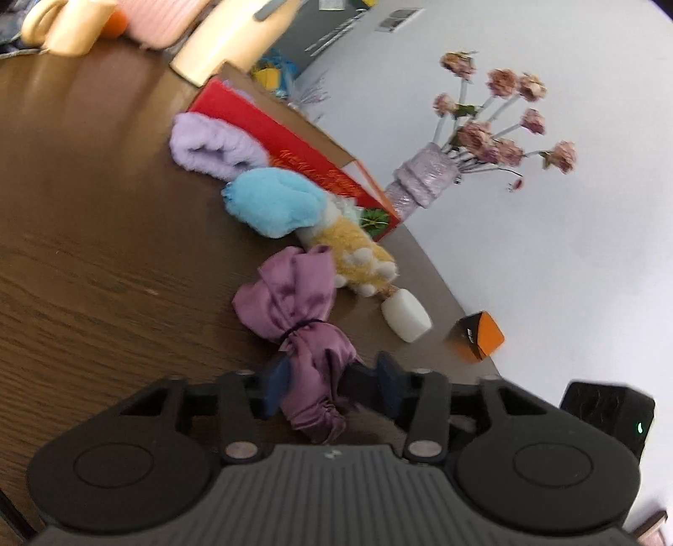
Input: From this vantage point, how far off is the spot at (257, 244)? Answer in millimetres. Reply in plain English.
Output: From the viewpoint of this photo, the spot at (257, 244) is 249 mm away.
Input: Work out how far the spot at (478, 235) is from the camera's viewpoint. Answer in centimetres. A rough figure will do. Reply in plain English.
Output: The spot at (478, 235) is at a depth of 84 cm.
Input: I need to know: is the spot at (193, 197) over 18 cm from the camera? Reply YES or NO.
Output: YES
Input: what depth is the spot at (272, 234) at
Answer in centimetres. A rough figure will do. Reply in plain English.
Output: Seen from the camera, the spot at (272, 234) lies at a depth of 23 cm.
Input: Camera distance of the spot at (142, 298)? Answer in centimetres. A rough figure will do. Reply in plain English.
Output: The spot at (142, 298) is at a depth of 13 cm.
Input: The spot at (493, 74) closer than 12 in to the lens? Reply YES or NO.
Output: NO
